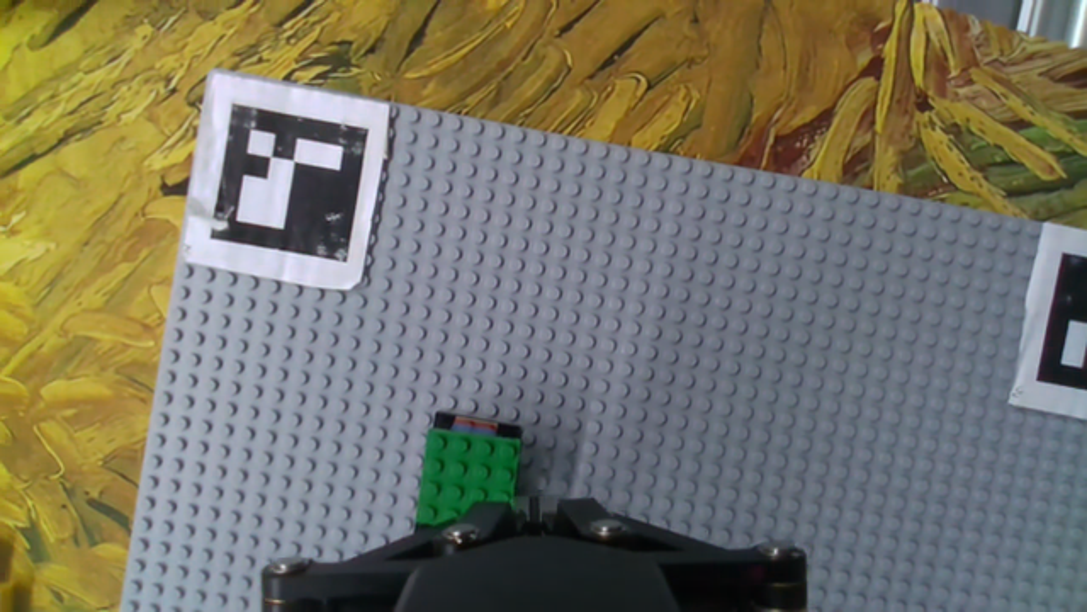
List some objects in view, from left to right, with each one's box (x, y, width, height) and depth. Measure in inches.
gray lego baseplate: [124, 105, 963, 505], 11.4 in
black and white marker: [183, 71, 206, 218], 11.1 in
green lego brick: [416, 428, 105, 97], 10.4 in

